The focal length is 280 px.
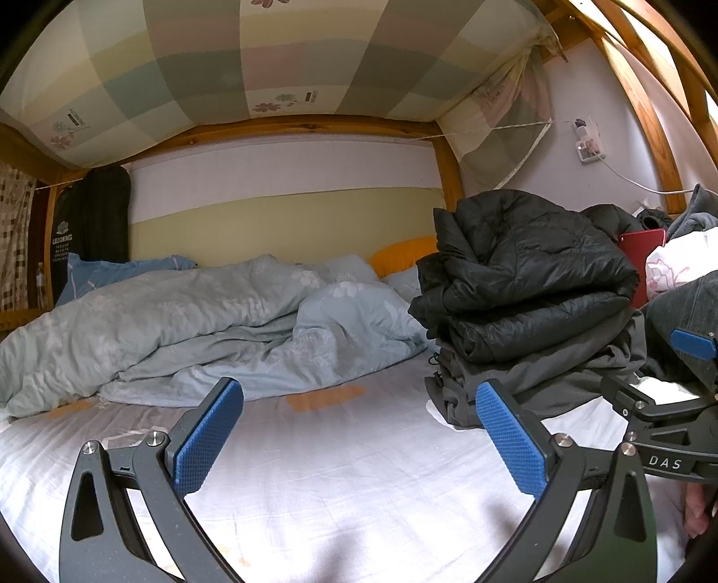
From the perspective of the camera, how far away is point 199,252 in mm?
921

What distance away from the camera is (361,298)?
0.603 meters

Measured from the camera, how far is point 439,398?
0.332 metres

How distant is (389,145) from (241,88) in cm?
73.1

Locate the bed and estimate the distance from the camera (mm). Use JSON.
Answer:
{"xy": [350, 485], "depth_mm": 206}

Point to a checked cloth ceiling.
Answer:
(215, 58)

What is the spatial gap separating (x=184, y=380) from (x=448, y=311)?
1.612ft

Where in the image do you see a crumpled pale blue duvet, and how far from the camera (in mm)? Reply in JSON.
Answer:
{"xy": [188, 323], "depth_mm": 551}

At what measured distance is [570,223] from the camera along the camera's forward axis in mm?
251

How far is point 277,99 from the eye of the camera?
73.8 centimetres

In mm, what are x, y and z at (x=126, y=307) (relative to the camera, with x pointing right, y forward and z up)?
(-585, 519, -20)

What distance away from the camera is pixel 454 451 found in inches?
8.97

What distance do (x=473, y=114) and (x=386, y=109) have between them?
36.0cm

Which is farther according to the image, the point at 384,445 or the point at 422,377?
the point at 422,377

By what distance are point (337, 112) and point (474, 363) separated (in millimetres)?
1058

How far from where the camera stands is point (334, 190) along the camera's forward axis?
1073mm

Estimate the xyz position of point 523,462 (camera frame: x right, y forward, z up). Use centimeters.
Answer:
(5.1, 6.3, -5.0)

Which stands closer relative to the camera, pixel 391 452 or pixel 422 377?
pixel 391 452

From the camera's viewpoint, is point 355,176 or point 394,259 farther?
point 355,176

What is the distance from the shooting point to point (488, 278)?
0.241 metres
